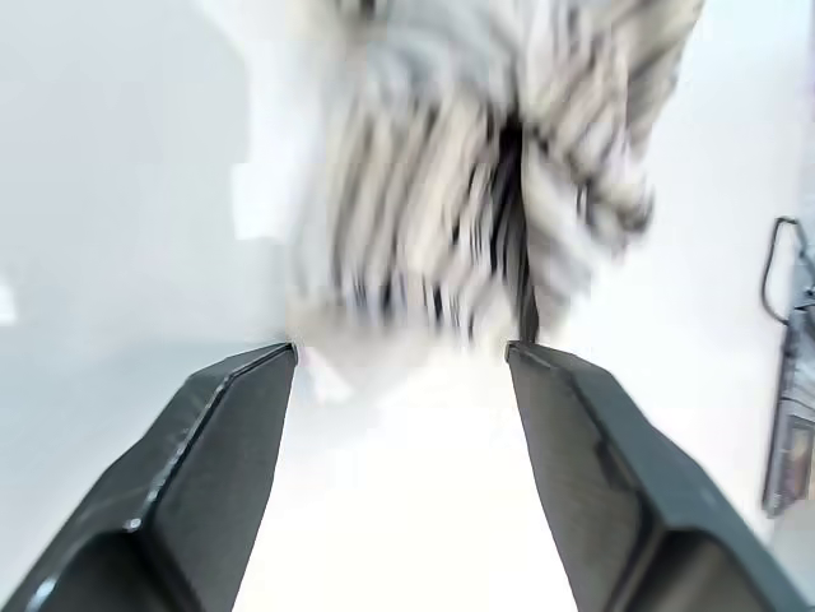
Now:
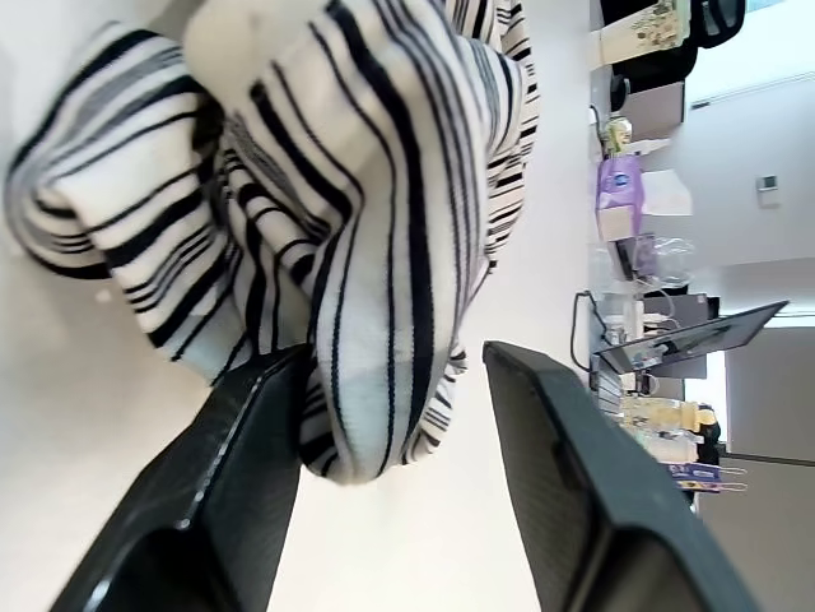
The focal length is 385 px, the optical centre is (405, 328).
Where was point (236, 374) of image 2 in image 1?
on the gripper
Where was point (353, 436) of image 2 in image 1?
moved
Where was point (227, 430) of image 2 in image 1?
on the gripper
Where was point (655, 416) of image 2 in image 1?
out of view
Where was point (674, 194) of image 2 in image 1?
out of view
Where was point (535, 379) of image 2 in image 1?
on the gripper
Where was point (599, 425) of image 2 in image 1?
on the gripper
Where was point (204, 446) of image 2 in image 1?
on the gripper
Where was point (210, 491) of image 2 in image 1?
on the gripper
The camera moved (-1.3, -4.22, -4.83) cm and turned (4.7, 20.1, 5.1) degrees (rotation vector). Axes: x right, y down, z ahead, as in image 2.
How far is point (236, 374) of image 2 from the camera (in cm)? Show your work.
In image 1: it moves with the camera, so can't triangulate
Depth by eye ≈ 7.2 cm
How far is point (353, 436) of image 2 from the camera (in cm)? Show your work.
In image 1: it moved, so can't triangulate
Depth by eye ≈ 7.8 cm
